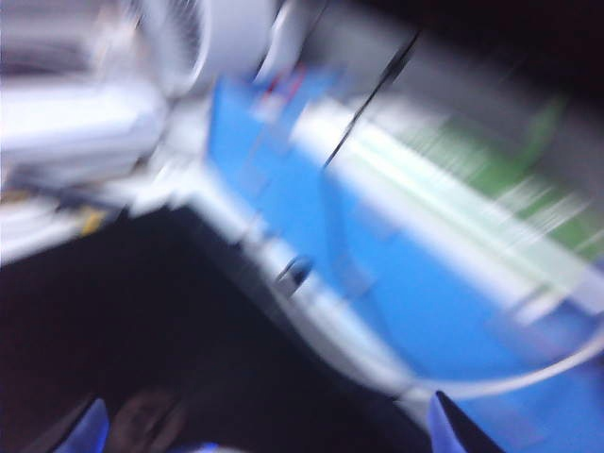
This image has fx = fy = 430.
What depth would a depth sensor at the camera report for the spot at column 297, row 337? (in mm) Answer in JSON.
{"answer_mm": 328}

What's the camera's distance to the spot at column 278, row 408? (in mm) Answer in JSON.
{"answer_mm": 284}

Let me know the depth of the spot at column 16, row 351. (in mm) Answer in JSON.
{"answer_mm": 279}

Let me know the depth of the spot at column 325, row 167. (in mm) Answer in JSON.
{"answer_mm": 355}

